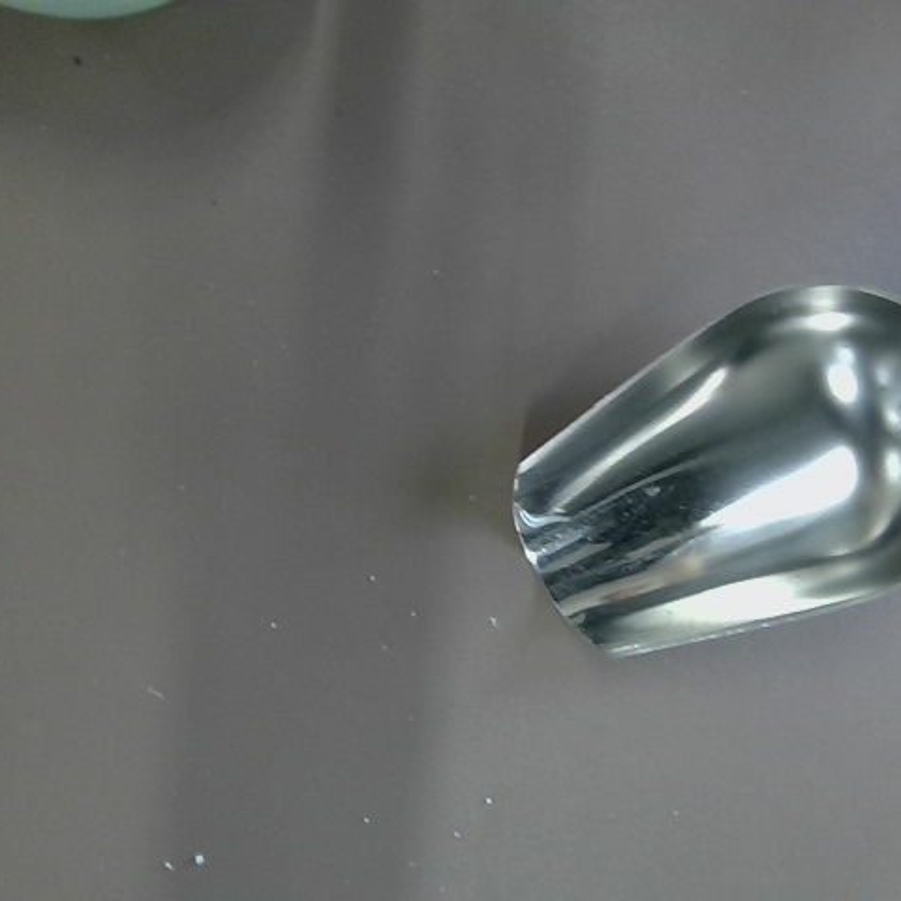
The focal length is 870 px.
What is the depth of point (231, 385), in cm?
29.1
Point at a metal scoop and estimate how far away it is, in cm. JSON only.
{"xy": [796, 458], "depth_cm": 26.9}
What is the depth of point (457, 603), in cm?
29.5
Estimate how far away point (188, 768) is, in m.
0.297
